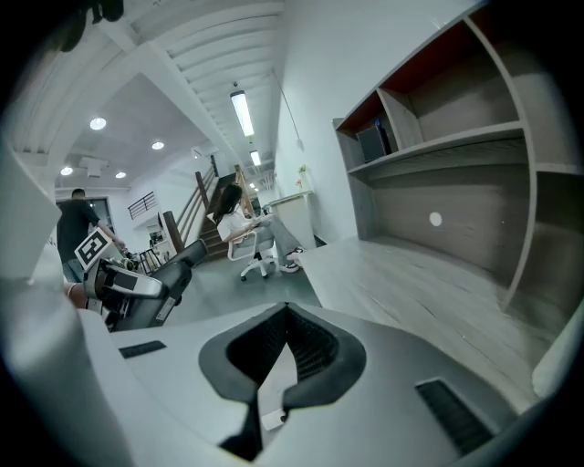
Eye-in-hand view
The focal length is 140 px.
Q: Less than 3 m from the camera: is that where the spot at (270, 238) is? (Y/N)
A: Y
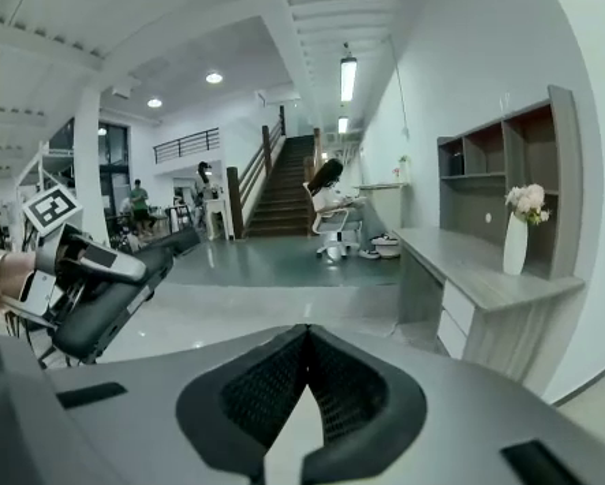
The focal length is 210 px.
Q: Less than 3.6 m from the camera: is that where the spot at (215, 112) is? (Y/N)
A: N
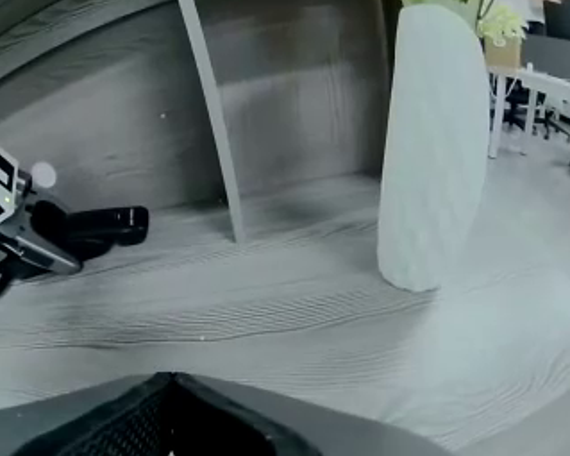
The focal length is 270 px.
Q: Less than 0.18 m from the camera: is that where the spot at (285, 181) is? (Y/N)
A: N
